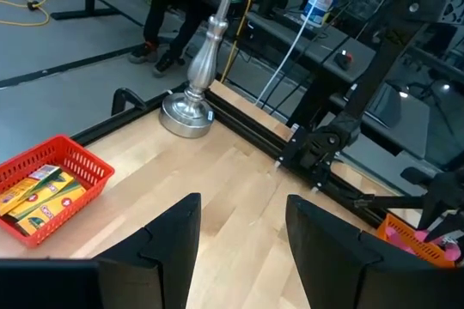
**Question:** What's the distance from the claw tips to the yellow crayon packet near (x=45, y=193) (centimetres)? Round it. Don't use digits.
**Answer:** forty centimetres

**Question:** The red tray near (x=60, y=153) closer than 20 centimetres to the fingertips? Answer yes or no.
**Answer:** no

